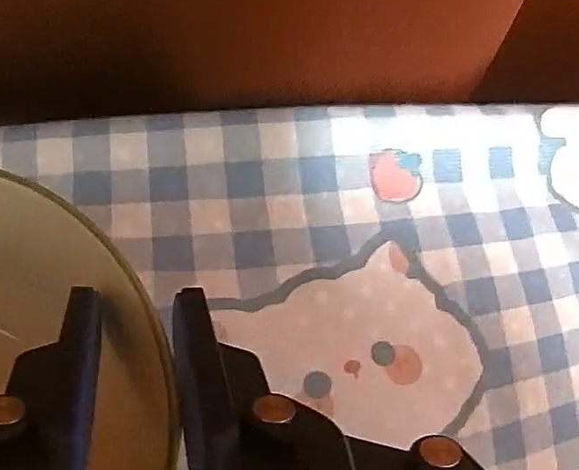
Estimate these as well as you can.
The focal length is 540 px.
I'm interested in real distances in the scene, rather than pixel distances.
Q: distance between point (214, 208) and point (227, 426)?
128 mm
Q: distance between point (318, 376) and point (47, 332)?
91 mm
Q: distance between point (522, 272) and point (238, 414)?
168 mm
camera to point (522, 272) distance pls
214 mm
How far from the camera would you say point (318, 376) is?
180 mm
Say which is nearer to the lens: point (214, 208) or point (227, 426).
point (227, 426)
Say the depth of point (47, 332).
129 mm
